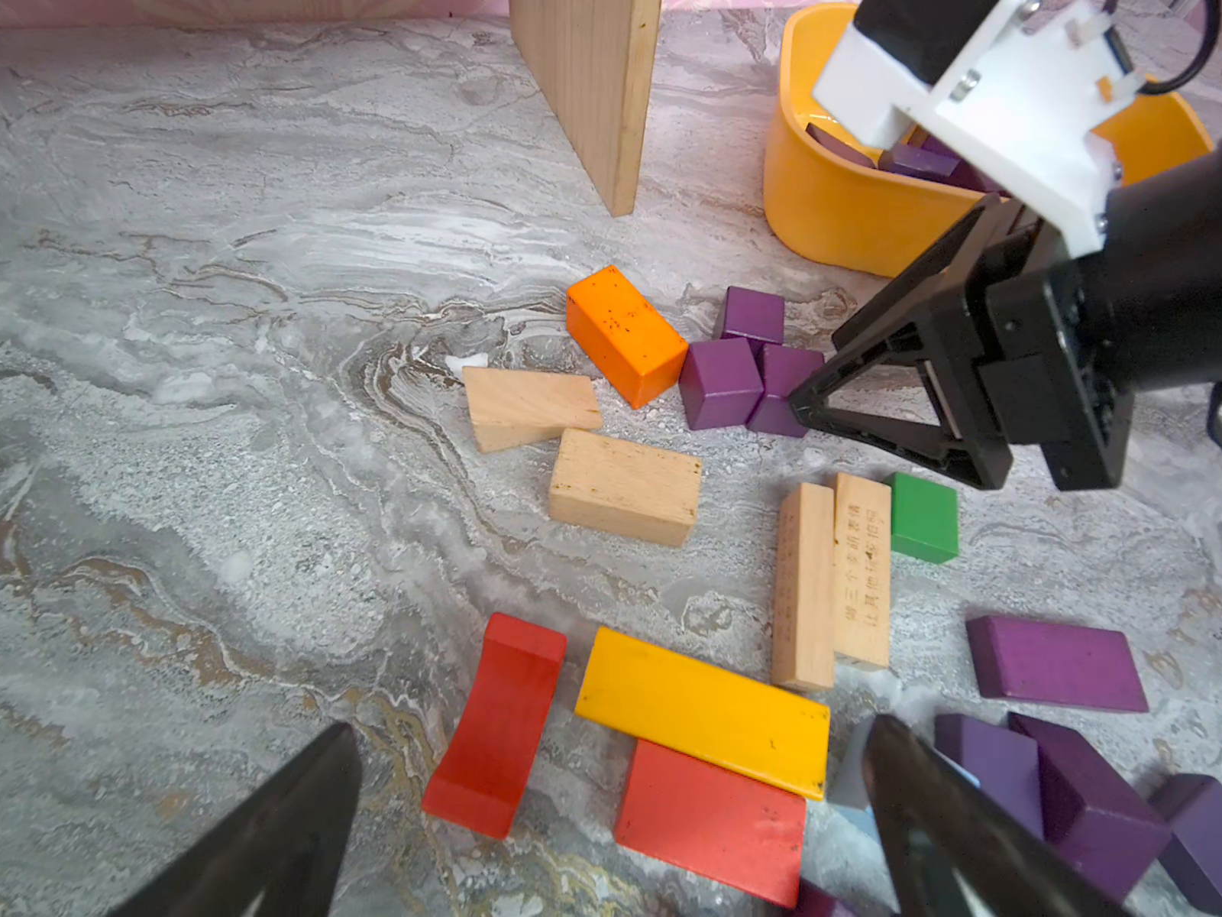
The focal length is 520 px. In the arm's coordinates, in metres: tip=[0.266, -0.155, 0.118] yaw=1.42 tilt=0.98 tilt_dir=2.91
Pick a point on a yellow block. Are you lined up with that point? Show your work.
Yellow block: at (657, 695)
Where the gripper would land, going straight down: (581, 747)
Error right in the picture ≈ 0.026 m
Error up in the picture ≈ 0.015 m
Picture right, in the arm's axes = (cos(yaw), sin(yaw)) = (cos(1.42), sin(1.42)) = (0.150, 0.989)
Picture up, in the arm's axes = (-sin(yaw), cos(yaw)) = (-0.989, 0.150)
Move = error right * picture right + error up * picture up = 0.026 * (0.150, 0.989) + 0.015 * (-0.989, 0.150) = (-0.011, 0.028) m
New position = tip + move = (0.266, -0.155) + (-0.011, 0.028) = (0.255, -0.127) m
Distance to move = sqrt((-0.011)^2 + 0.028^2) = 0.030 m
Lined up (within 0.02 m)? 0.030 >= 0.02, so no
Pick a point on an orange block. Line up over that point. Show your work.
Orange block: at (622, 332)
Where the gripper would land, going straight down: (581, 747)
Error right in the picture ≈ 0.013 m
Error up in the picture ≈ 0.160 m
Picture right, in the arm's axes = (cos(yaw), sin(yaw)) = (cos(1.42), sin(1.42)) = (0.150, 0.989)
Picture up, in the arm's axes = (-sin(yaw), cos(yaw)) = (-0.989, 0.150)
Move = error right * picture right + error up * picture up = 0.013 * (0.150, 0.989) + 0.160 * (-0.989, 0.150) = (-0.156, 0.037) m
New position = tip + move = (0.266, -0.155) + (-0.156, 0.037) = (0.110, -0.118) m
Distance to move = sqrt((-0.156)^2 + 0.037^2) = 0.160 m
Lined up before the move (within 0.02 m)? 0.160 >= 0.02, so no
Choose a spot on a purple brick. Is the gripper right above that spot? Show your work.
Purple brick: at (1050, 663)
Where the gripper would land, going straight down: (581, 747)
Error right in the picture ≈ 0.187 m
Error up in the picture ≈ 0.026 m
Picture right, in the arm's axes = (cos(yaw), sin(yaw)) = (cos(1.42), sin(1.42)) = (0.150, 0.989)
Picture up, in the arm's axes = (-sin(yaw), cos(yaw)) = (-0.989, 0.150)
Move = error right * picture right + error up * picture up = 0.187 * (0.150, 0.989) + 0.026 * (-0.989, 0.150) = (0.002, 0.189) m
New position = tip + move = (0.266, -0.155) + (0.002, 0.189) = (0.268, 0.034) m
Distance to move = sqrt(0.002^2 + 0.189^2) = 0.189 m
Lined up (within 0.02 m)? 0.189 >= 0.02, so no
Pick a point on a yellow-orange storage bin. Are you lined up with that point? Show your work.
Yellow-orange storage bin: at (857, 218)
Where the gripper would land, going straight down: (581, 747)
Error right in the picture ≈ 0.136 m
Error up in the picture ≈ 0.229 m
Picture right, in the arm's axes = (cos(yaw), sin(yaw)) = (cos(1.42), sin(1.42)) = (0.150, 0.989)
Picture up, in the arm's axes = (-sin(yaw), cos(yaw)) = (-0.989, 0.150)
Move = error right * picture right + error up * picture up = 0.136 * (0.150, 0.989) + 0.229 * (-0.989, 0.150) = (-0.206, 0.169) m
New position = tip + move = (0.266, -0.155) + (-0.206, 0.169) = (0.060, 0.014) m
Distance to move = sqrt((-0.206)^2 + 0.169^2) = 0.266 m
Lined up (within 0.02 m)? 0.266 >= 0.02, so no
